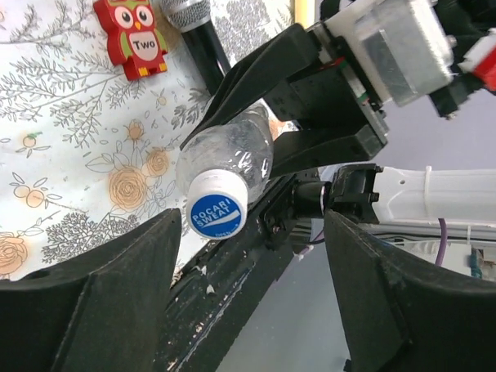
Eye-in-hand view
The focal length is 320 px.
Operator: Of the cap at pixel (218, 194) and the red owl block at pixel (136, 47), is the red owl block at pixel (136, 47) the one that isn't nearer the camera?
[A] yes [B] no
Robot: A
Operator: Which of the red owl block at pixel (136, 47) or the cap at pixel (218, 194) would come nearer the other if slid rightward in the camera's view?
[A] the cap [B] the red owl block
Robot: B
Operator: If the red owl block at pixel (136, 47) slid sideways at a constant speed, which way, right or left, would get it out of the photo sooner?
[A] right [B] left
Robot: B
